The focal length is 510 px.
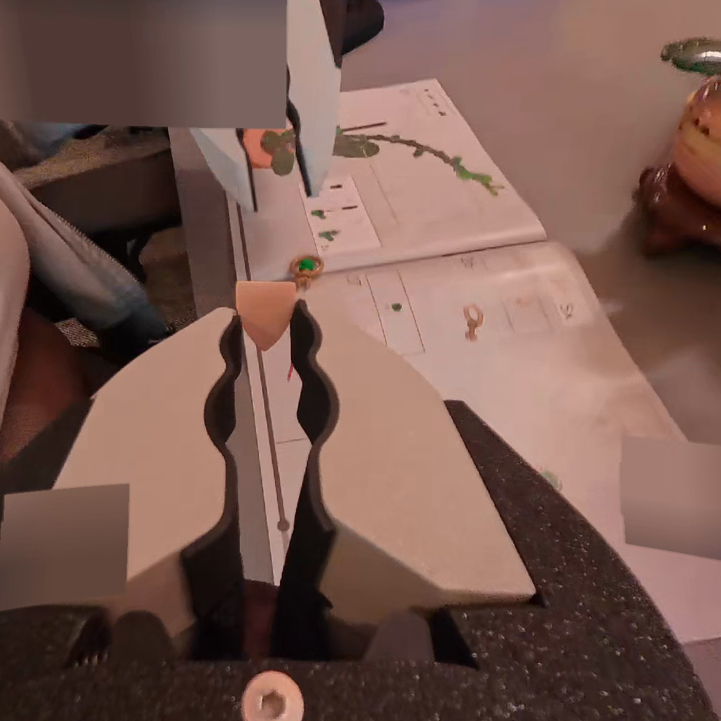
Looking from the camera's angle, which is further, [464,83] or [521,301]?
[464,83]

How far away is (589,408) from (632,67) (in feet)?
1.076

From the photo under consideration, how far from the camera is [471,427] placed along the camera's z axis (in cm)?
9.3

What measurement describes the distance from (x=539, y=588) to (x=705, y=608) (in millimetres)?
169

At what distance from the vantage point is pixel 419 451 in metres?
0.086

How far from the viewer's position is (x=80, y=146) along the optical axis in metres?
0.860

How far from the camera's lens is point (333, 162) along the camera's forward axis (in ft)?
1.159

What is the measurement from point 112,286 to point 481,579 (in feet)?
1.103

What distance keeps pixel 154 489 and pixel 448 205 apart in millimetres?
291

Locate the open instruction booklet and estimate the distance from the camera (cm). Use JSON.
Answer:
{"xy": [492, 336], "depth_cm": 26.6}

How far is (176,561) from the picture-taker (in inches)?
2.51

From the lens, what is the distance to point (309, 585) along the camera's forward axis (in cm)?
18.5

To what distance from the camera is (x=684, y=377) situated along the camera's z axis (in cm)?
25.7

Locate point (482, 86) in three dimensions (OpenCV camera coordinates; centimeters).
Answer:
(9.1, -21.4, 41.7)

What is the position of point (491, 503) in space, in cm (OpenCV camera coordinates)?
(1.8, 2.1, 7.9)

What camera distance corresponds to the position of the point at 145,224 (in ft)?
1.326
